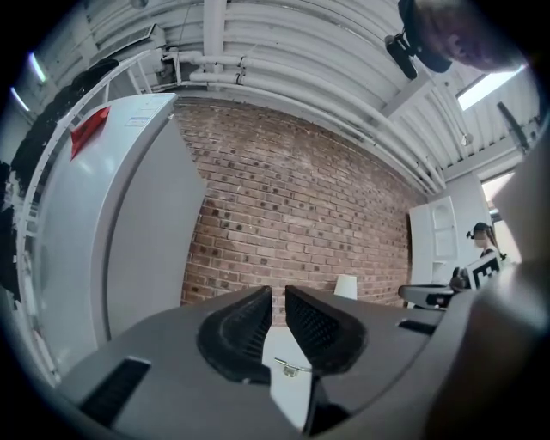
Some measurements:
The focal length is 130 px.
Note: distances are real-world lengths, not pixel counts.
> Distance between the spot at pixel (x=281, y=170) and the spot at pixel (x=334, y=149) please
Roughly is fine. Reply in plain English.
Just about 673 mm.
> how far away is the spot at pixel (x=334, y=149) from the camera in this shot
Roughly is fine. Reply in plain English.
1128 mm from the camera.
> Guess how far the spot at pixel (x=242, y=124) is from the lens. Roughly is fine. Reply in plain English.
The depth is 951 mm.
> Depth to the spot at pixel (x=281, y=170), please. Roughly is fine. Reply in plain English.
I'd say 922 mm.
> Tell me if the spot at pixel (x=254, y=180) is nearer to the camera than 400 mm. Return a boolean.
False
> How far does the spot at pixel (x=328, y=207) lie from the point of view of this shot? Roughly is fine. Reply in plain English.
I'd say 946 mm.
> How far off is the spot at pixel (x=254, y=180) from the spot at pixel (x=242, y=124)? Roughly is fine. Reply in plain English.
I get 584 mm.
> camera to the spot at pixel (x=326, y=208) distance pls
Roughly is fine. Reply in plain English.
About 940 mm from the camera.
